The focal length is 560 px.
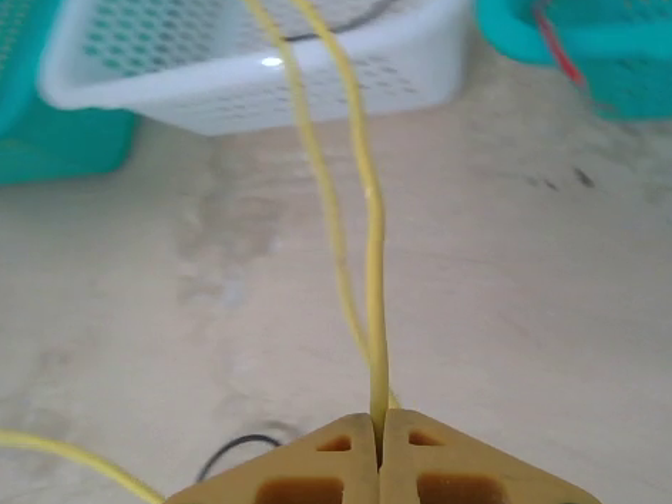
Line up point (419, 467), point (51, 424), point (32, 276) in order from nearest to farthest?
point (419, 467)
point (51, 424)
point (32, 276)

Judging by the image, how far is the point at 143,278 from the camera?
396mm

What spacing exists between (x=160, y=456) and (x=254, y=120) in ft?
0.694

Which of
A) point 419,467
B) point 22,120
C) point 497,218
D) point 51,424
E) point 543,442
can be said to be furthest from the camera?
point 51,424

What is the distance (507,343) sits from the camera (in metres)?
0.265

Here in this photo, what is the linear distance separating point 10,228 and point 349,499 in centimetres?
50.8

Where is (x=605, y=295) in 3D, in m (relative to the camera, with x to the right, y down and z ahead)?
(0.125, 0.020, 0.251)

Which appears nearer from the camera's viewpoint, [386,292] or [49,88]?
[386,292]

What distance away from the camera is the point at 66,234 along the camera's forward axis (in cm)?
45.3

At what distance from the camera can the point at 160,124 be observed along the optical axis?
447mm

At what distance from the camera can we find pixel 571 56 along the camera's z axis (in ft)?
0.605

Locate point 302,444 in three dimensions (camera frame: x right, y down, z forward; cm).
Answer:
(-0.5, 2.7, 8.1)

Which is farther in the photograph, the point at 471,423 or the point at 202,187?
the point at 202,187

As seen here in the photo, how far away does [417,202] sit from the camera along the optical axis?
31.5 centimetres

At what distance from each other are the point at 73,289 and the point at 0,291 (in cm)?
8.5

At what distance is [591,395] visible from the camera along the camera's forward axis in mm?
240

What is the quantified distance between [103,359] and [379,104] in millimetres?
247

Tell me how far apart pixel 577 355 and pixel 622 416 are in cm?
3.1

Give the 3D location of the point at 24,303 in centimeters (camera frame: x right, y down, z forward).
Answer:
(-23.7, 3.9, 44.6)

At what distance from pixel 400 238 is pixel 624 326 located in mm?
123

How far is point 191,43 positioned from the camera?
1.351ft

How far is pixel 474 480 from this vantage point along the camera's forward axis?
0.234ft

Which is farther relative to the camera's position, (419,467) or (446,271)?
(446,271)
